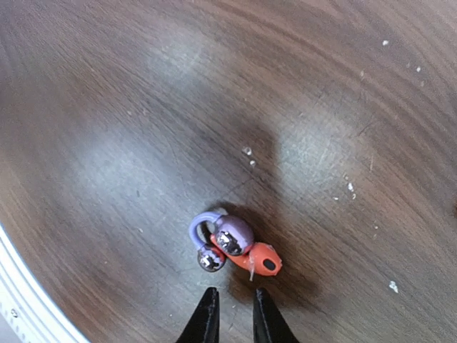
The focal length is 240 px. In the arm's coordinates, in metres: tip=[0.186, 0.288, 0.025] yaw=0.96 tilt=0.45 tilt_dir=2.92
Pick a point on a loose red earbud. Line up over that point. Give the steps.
Loose red earbud: pixel (263, 259)
Going straight down, the gripper lands at: (242, 281)
Gap right in the image: about 0.010 m
Gap up in the image: about 0.015 m
Image right, in the arm's axes = (cos(yaw), sin(yaw)) = (cos(0.96), sin(0.96)) = (0.574, 0.819)
Image up, in the arm's axes = (-sin(yaw), cos(yaw)) = (-0.819, 0.574)
Move = gap right * image right + gap up * image up = 0.010 * (0.574, 0.819) + 0.015 * (-0.819, 0.574) = (-0.007, 0.017) m
Target = tip + move = (0.186, 0.288) + (-0.007, 0.017) = (0.179, 0.305) m
Length of the move = sqrt((-0.007)^2 + 0.017^2) = 0.018 m
Already lined up (within 0.02 m)? 0.018 < 0.02, so yes
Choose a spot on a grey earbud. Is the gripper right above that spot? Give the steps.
Grey earbud: pixel (232, 236)
Going straight down, the gripper lands at: (242, 281)
Gap right in the image: about -0.003 m
Gap up in the image: about 0.026 m
Image right, in the arm's axes = (cos(yaw), sin(yaw)) = (cos(0.96), sin(0.96)) = (0.574, 0.819)
Image up, in the arm's axes = (-sin(yaw), cos(yaw)) = (-0.819, 0.574)
Move = gap right * image right + gap up * image up = -0.003 * (0.574, 0.819) + 0.026 * (-0.819, 0.574) = (-0.023, 0.012) m
Target = tip + move = (0.186, 0.288) + (-0.023, 0.012) = (0.163, 0.300) m
Length of the move = sqrt((-0.023)^2 + 0.012^2) = 0.026 m
Lined up (within 0.02 m)? 0.026 >= 0.02, so no
